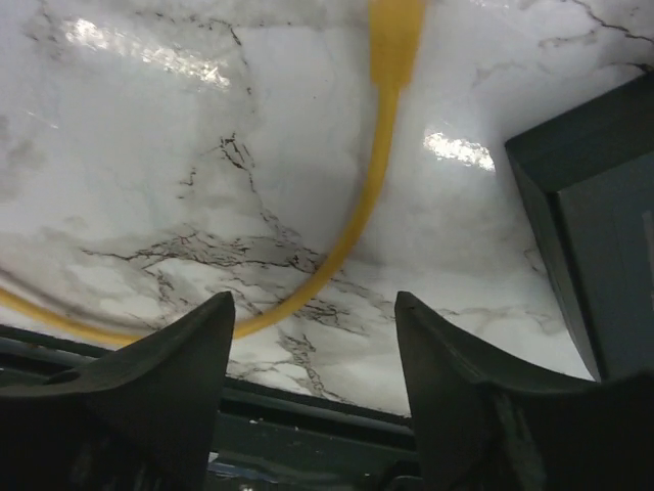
Input: How far back from the lens is the black power brick seen at [598, 256]?
A. 2 inches
B. 4 inches
C. 9 inches
Output: B
Input: Is pixel [497, 124] set back farther from the camera than pixel [144, 210]?
A. No
B. Yes
Output: A
Input: Pixel [372, 158] is how far from the camera?
A. 9 inches
B. 5 inches
Output: B
Input: Is the camera more than 3.7 inches away from pixel [441, 292]?
A. No
B. Yes
Output: B
Input: Which sits closer to the camera, pixel [536, 201] or pixel [261, 274], in this frame?
A. pixel [536, 201]
B. pixel [261, 274]
Output: A
Input: What's the distance to pixel [57, 83] from the camera position?
A. 5 inches
B. 2 inches
C. 3 inches
Output: A
